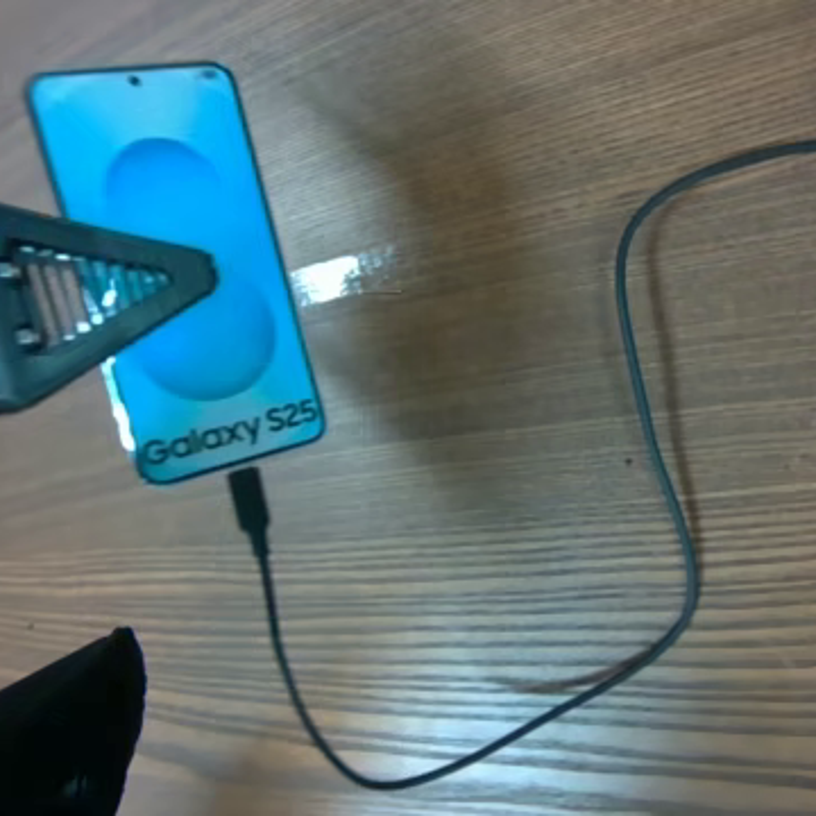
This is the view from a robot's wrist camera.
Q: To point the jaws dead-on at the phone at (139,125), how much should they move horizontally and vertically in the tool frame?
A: 123 millimeters left, 55 millimeters up
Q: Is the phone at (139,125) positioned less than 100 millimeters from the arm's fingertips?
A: no
